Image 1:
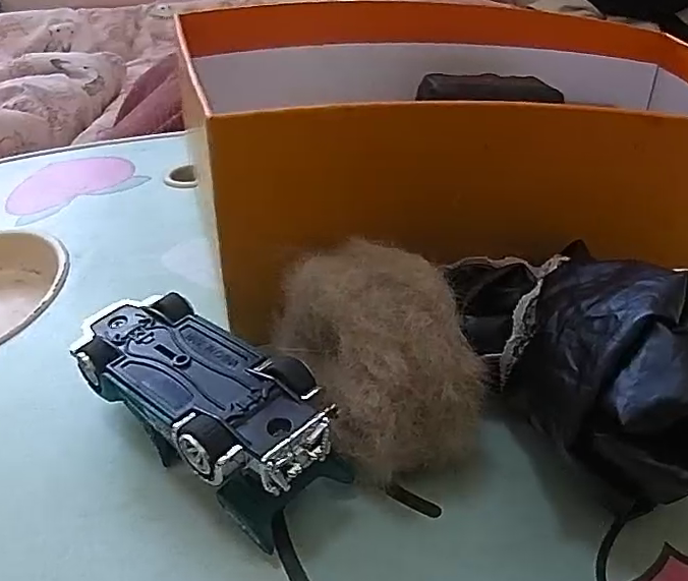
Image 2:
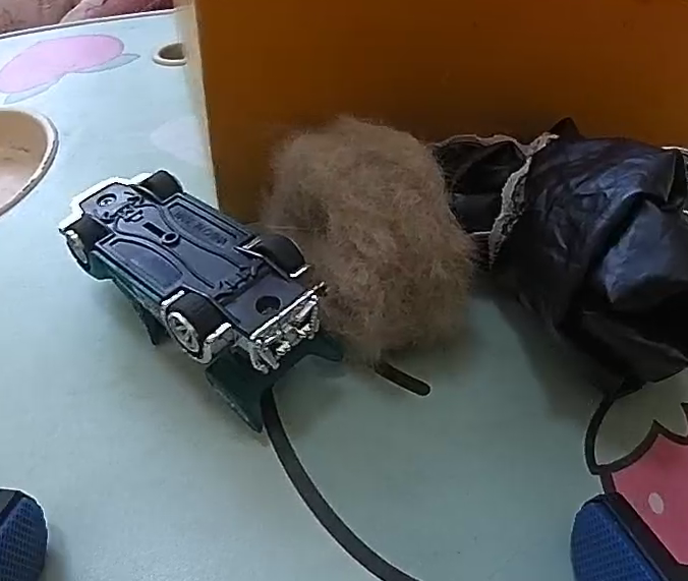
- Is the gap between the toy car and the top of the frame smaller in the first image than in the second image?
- No.
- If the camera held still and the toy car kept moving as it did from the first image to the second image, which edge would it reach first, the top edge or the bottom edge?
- The top edge.
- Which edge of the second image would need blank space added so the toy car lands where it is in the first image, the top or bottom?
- Top.
